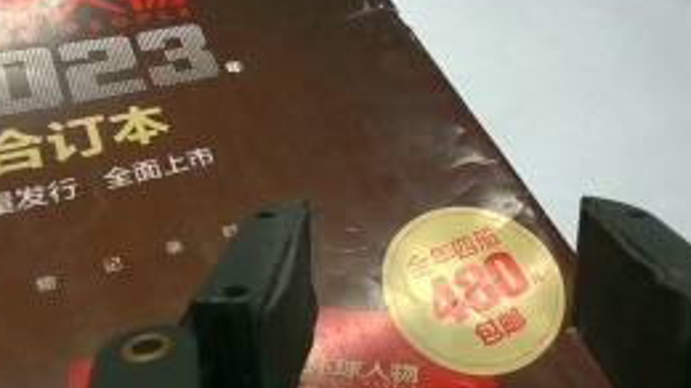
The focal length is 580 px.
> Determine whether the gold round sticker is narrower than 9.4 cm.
Yes
